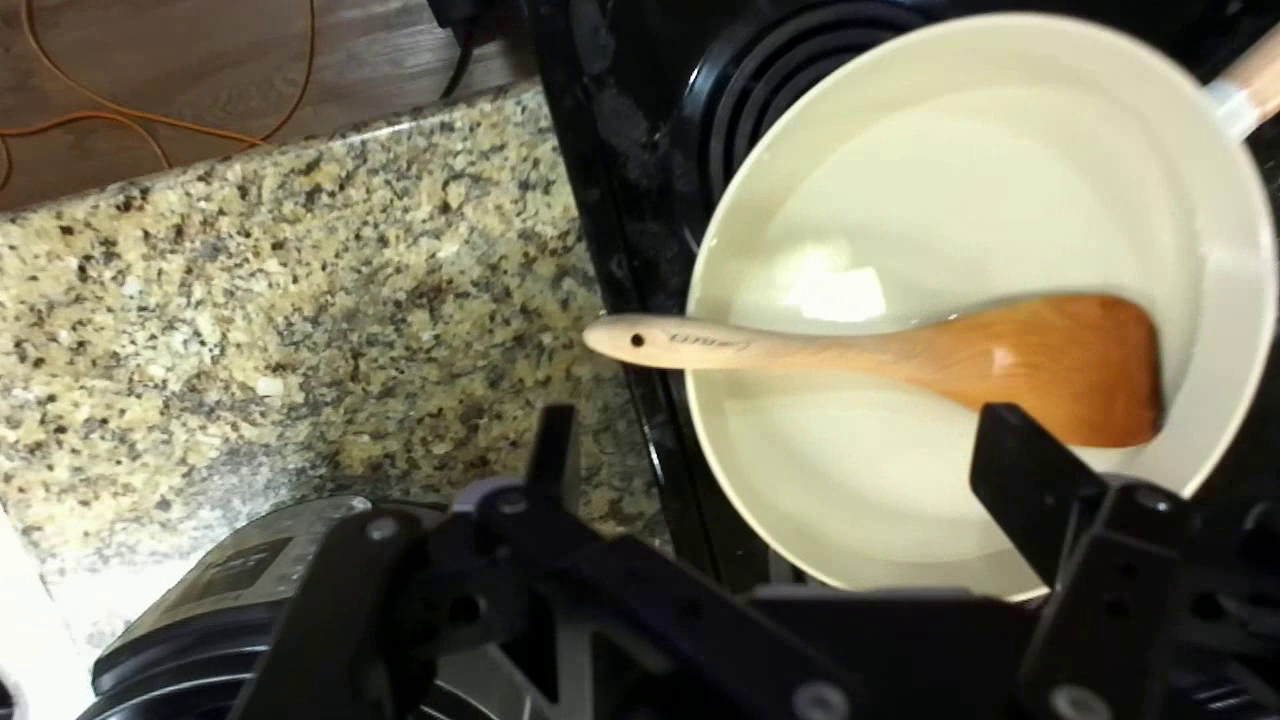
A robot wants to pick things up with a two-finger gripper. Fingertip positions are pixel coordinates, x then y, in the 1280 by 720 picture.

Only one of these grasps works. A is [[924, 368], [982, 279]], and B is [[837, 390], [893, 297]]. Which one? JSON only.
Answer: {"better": "B", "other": "finger_hits_object"}

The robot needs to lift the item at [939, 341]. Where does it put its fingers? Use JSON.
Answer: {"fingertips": [[838, 390], [848, 309]]}

